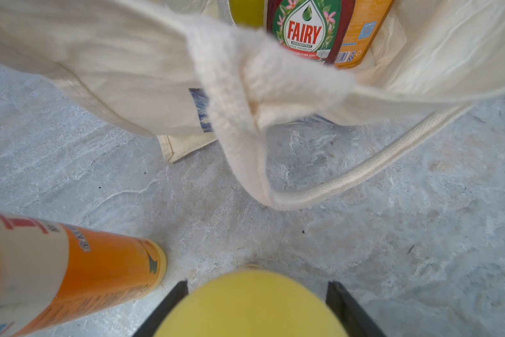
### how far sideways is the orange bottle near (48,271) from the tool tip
10.0 cm left

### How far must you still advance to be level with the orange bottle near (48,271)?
About 0.7 cm

